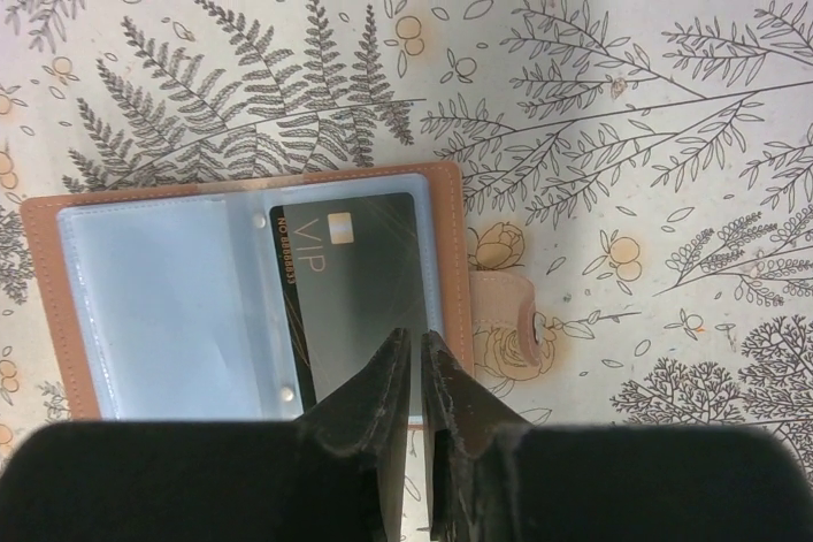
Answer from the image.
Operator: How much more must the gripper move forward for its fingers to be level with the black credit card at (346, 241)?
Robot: 4.5 centimeters
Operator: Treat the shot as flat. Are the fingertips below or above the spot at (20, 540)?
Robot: Above
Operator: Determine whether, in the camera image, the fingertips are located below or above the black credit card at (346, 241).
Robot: Below
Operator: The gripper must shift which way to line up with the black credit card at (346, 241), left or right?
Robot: Left
